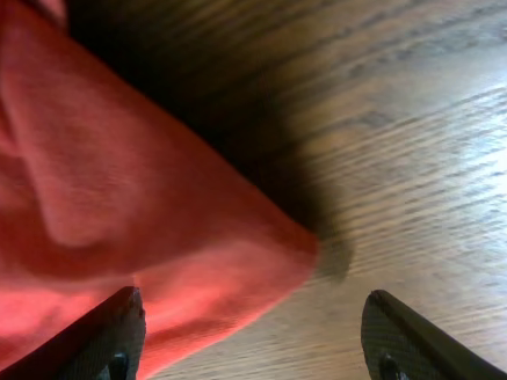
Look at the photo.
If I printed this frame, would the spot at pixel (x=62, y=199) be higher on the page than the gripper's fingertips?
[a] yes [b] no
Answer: [a]
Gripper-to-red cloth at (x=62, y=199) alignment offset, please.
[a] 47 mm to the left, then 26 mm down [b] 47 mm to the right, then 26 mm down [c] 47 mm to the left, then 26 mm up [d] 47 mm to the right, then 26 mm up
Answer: [c]
